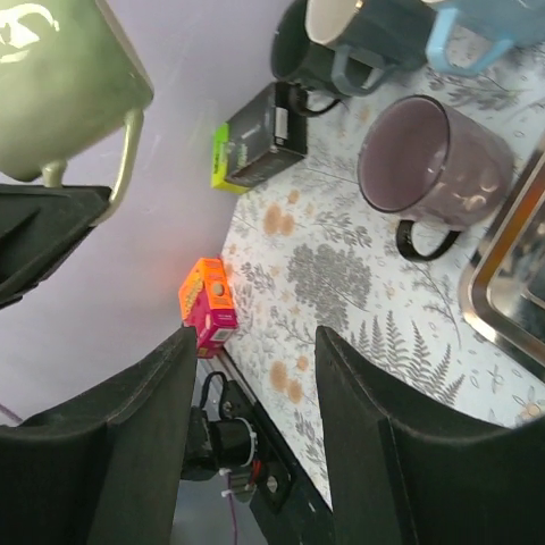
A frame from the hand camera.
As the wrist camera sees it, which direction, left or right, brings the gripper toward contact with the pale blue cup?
Right.
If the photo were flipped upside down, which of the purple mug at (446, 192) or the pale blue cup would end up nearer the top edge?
The purple mug.
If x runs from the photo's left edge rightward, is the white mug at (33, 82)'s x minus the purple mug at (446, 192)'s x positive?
No.
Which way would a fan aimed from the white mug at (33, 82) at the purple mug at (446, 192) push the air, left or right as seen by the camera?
Right.
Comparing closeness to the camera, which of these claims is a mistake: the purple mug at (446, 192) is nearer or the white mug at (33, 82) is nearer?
The purple mug is nearer.
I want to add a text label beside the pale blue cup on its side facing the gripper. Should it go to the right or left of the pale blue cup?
Left.
